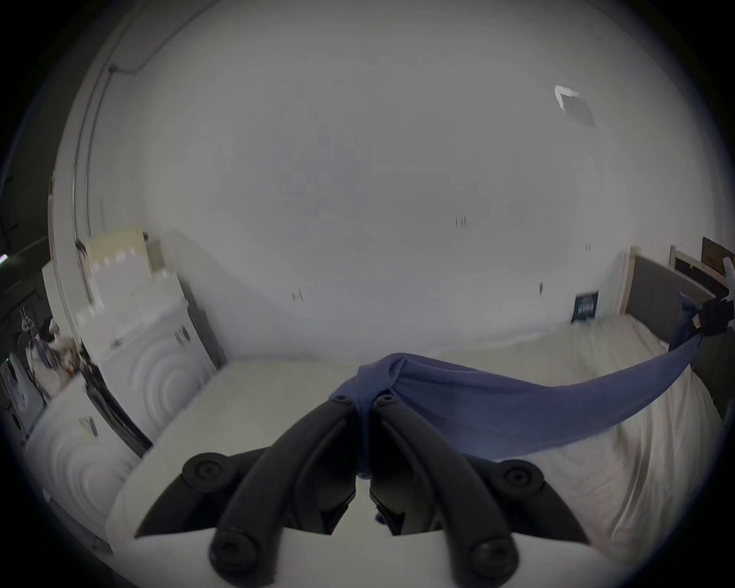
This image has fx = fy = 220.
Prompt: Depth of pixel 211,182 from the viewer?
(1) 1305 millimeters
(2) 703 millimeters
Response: (2) 703 millimeters

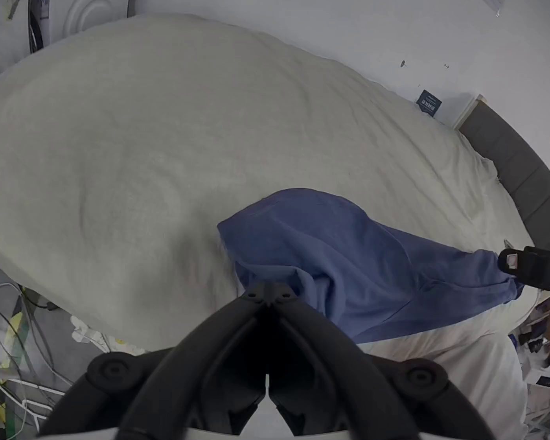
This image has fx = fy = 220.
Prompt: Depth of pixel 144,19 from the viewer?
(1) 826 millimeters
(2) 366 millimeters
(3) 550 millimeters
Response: (3) 550 millimeters

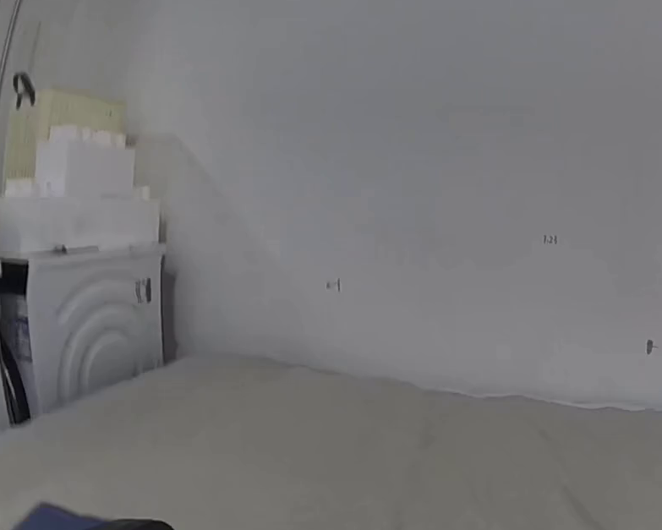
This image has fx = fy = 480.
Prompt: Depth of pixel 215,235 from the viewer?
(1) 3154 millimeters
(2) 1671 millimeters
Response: (2) 1671 millimeters

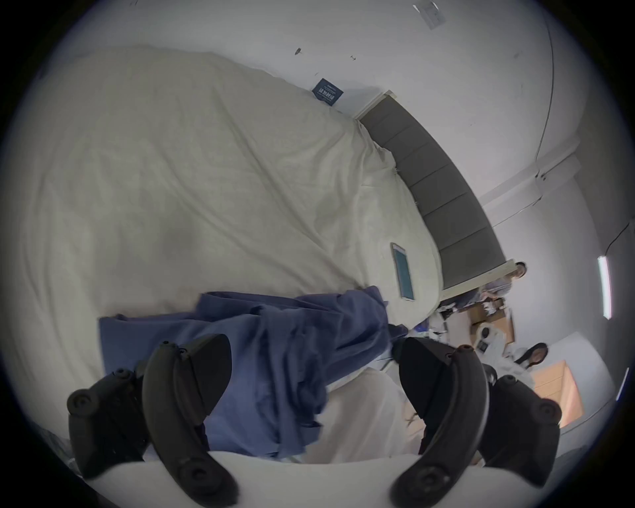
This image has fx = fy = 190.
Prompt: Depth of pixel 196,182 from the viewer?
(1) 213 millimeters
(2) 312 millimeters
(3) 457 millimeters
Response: (1) 213 millimeters

